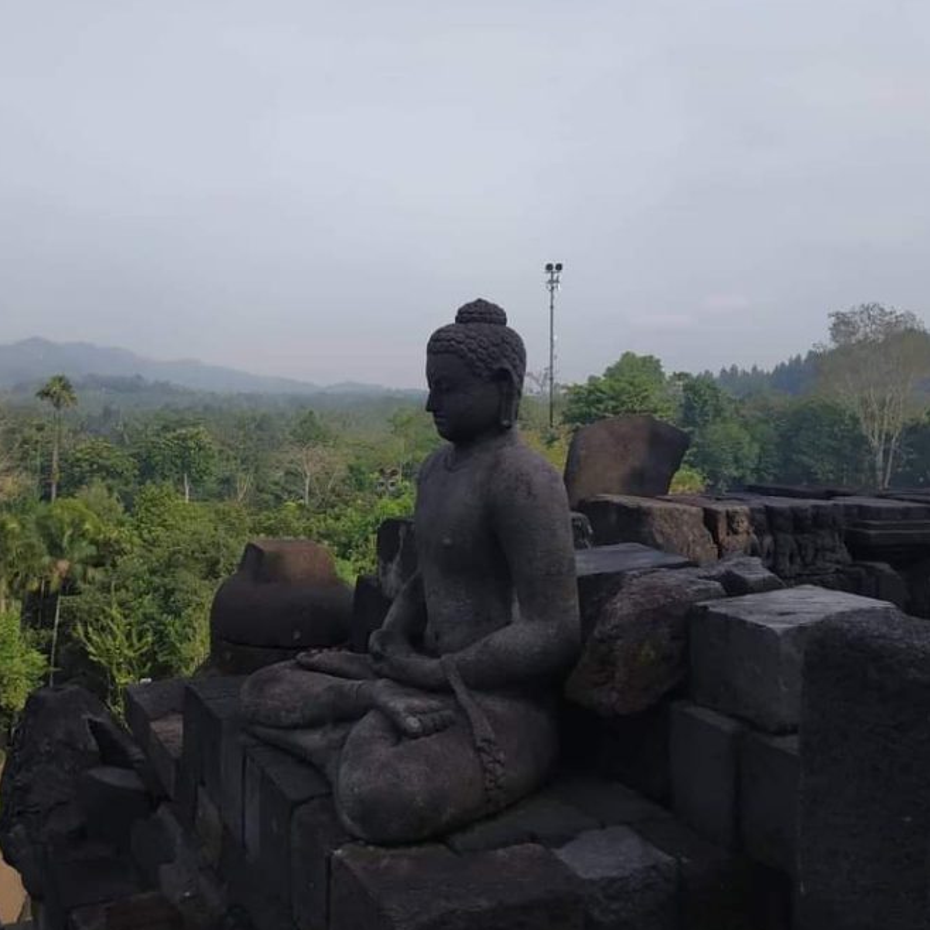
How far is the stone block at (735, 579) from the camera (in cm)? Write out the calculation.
Endpoints: (697, 569), (783, 586)
Physical size ≈ 26.4 cm
Apparent size = √((783 - 697)² + (586 - 569)²) = 88 px
Focal length ≈ 950 px
Distance from the camera = focal length · physical size / apparent size = 950 · 26.4 / 88 = 285.0 cm
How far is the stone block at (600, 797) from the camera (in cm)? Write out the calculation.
Endpoints: (551, 789), (662, 814)
Physical size ≈ 32.2 cm
Apparent size = √((662 - 551)² + (814 - 789)²) = 114 px
Distance from the camera = focal length · physical size / apparent size = 950 · 32.2 / 114 = 268.3 cm
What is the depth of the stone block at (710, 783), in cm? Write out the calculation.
Endpoints: (707, 708), (701, 833)
Physical size ≈ 32.8 cm
Apparent size = √((707 - 701)² + (833 - 708)²) = 125 px
Distance from the camera = focal length · physical size / apparent size = 950 · 32.8 / 125 = 249.3 cm
